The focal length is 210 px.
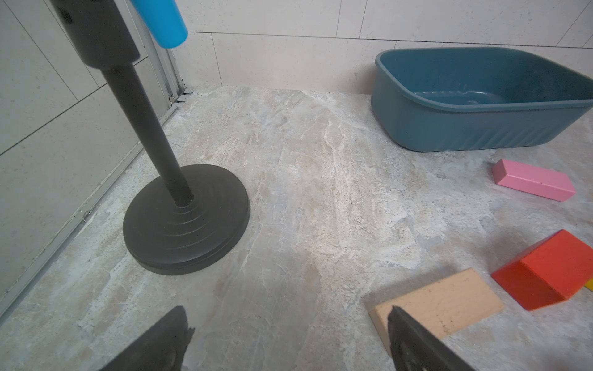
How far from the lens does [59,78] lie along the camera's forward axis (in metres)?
0.233

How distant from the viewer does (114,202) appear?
23.1 centimetres

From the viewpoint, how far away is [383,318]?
5.79 inches

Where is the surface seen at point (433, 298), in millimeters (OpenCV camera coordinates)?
(105, 73, 152)

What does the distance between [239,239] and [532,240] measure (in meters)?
0.285

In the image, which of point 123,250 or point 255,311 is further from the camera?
point 123,250

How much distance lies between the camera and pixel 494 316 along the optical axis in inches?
6.33

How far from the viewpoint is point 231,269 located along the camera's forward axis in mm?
186

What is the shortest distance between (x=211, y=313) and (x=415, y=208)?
22.3 cm

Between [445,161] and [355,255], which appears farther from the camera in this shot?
[445,161]

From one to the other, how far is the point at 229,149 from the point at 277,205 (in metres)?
0.118

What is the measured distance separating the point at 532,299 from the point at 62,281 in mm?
379

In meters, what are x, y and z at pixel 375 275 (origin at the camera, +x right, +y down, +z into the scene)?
(0.075, 0.068, 0.181)

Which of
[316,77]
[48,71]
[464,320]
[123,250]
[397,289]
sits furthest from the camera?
[316,77]

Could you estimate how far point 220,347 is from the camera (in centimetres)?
14.9

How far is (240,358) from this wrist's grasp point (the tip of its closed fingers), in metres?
0.085

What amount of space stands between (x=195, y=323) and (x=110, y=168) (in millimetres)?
252

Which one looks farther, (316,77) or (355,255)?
(316,77)

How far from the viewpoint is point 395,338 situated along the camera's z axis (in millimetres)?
87

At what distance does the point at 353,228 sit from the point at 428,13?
14.48 inches

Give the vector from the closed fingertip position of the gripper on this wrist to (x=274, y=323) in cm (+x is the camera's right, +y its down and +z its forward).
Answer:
(-1.2, 4.5, 6.4)

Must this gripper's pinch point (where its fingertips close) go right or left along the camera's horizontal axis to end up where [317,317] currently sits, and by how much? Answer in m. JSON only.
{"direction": "right", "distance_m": 0.022}

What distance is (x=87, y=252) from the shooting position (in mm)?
192

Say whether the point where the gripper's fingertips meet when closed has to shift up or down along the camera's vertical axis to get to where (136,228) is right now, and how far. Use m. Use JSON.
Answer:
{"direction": "up", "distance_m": 0.020}

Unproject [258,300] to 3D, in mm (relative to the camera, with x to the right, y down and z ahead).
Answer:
(-26, 83, 170)

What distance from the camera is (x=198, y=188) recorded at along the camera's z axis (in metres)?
0.222

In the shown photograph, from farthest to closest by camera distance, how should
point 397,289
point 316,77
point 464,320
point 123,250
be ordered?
1. point 316,77
2. point 123,250
3. point 397,289
4. point 464,320
